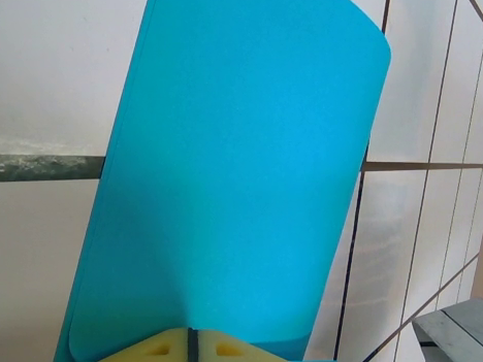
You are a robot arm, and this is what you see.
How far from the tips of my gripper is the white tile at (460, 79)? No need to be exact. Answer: around 0.26 m
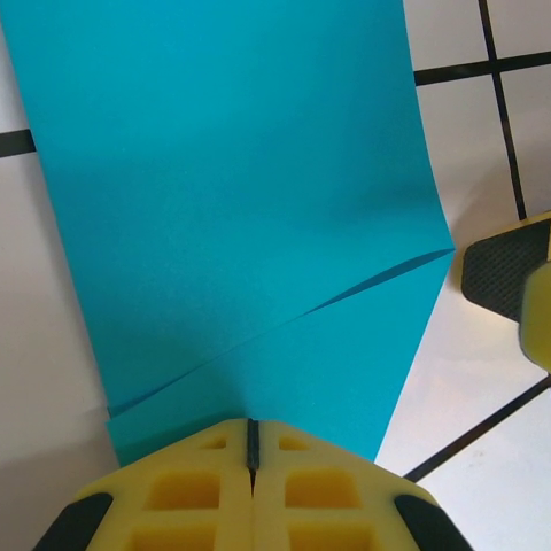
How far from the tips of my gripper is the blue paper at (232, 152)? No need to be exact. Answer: around 0.06 m
